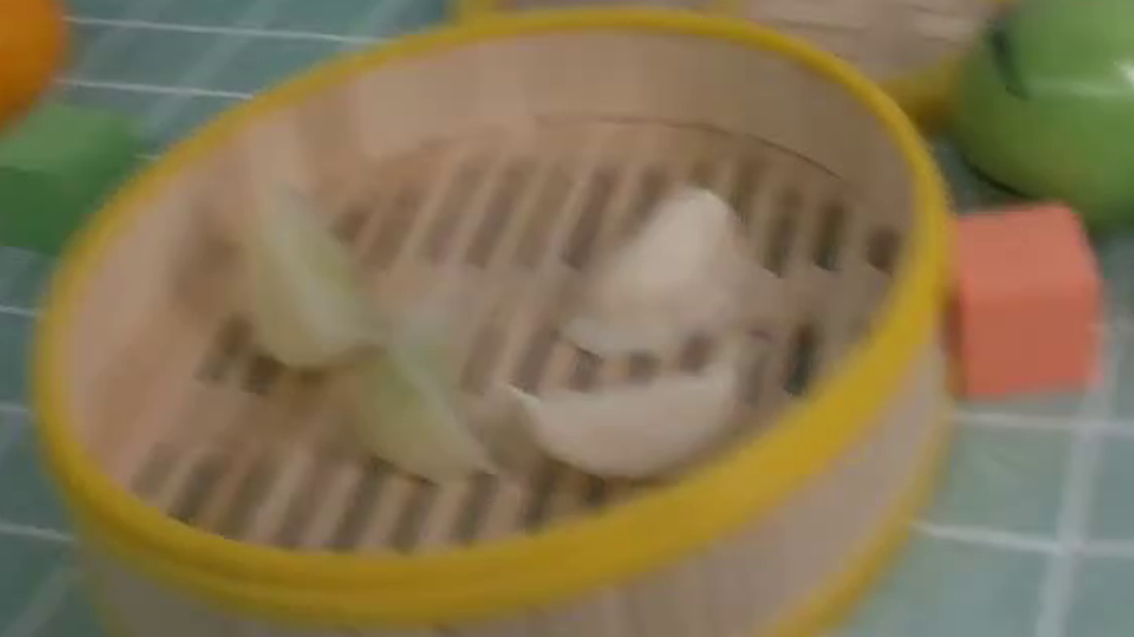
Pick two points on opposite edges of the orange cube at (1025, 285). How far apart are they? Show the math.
Actual size ≈ 4.9 cm
Edge pixels: (1025, 206), (1025, 395)
Apparent size = 395 - 206 = 189 px
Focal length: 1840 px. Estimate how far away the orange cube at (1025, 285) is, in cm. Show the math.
Distance = focal length * actual size / apparent size = 1840 * 4.9 / 189 = 47.7 cm
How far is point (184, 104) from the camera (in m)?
0.654
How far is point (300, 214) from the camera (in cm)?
50.2
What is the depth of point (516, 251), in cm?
51.5
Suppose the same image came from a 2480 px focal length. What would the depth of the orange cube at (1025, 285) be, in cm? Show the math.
Distance = focal length * actual size / apparent size = 2480 * 4.9 / 189 = 64.3 cm
